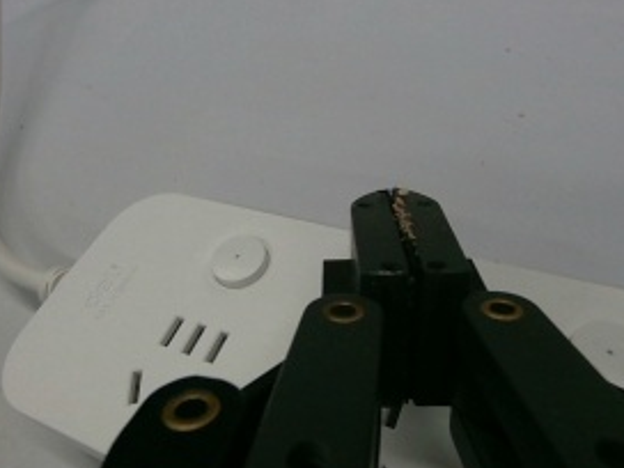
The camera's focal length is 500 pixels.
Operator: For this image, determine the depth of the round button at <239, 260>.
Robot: approximately 13.0 cm
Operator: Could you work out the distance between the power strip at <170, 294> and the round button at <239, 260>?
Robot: approximately 1.9 cm
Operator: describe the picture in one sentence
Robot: A black gripper with its jaws together is in front of a white power strip with round buttons and narrow slots, lying on a pale surface.
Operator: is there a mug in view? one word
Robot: No
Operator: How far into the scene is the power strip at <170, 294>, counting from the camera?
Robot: approximately 12.9 cm
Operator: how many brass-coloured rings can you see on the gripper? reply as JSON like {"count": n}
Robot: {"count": 3}
